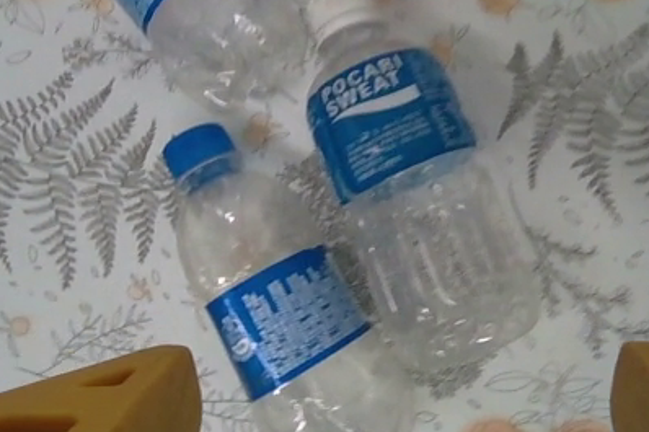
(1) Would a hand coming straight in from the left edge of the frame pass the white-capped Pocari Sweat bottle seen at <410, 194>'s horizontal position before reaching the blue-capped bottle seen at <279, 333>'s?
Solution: No.
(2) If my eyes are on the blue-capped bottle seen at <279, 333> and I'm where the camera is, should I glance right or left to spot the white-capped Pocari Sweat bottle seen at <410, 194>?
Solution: Right.
